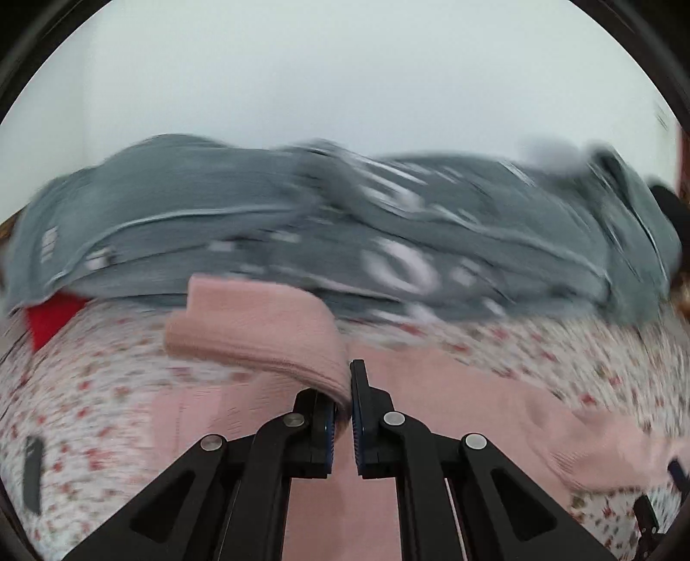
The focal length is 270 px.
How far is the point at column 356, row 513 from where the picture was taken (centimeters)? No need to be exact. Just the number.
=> 18
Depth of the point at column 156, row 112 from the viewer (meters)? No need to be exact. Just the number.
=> 0.49
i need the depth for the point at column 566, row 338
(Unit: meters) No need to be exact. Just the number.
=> 0.32
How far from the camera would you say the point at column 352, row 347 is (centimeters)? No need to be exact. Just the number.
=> 36
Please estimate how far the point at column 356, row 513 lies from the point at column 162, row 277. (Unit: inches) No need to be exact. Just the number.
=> 17
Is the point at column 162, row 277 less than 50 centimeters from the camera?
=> yes
